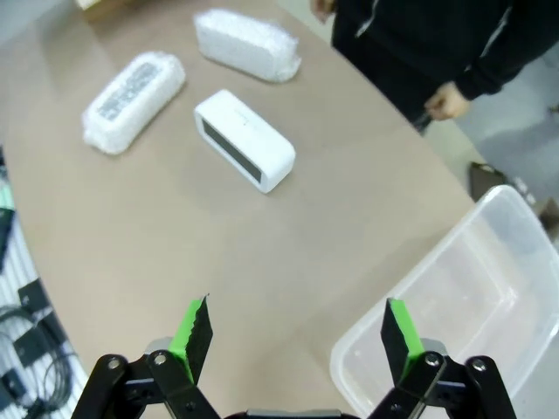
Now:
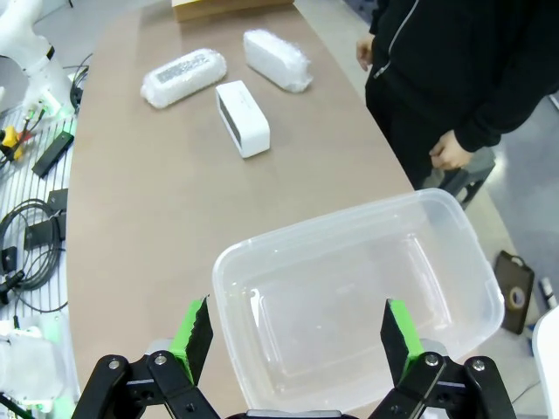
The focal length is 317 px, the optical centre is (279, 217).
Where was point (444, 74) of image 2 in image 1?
[443, 29]
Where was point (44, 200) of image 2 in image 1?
[16, 303]
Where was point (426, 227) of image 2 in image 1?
[480, 214]
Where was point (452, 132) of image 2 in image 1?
[451, 83]
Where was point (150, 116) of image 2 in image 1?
[109, 166]
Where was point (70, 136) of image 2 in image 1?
[8, 211]
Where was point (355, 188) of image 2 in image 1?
[397, 189]
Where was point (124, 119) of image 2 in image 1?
[76, 181]
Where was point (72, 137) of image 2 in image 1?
[11, 212]
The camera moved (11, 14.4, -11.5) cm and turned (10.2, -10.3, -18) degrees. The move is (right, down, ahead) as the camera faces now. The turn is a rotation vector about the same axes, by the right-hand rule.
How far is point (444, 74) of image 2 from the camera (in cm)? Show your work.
In image 1: (443, 29)
Lens distortion: too large to triangulate
Depth ~ 52.2 cm
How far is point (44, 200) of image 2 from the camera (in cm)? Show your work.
In image 1: (16, 303)
Lens distortion: too large to triangulate
Depth ~ 65.3 cm
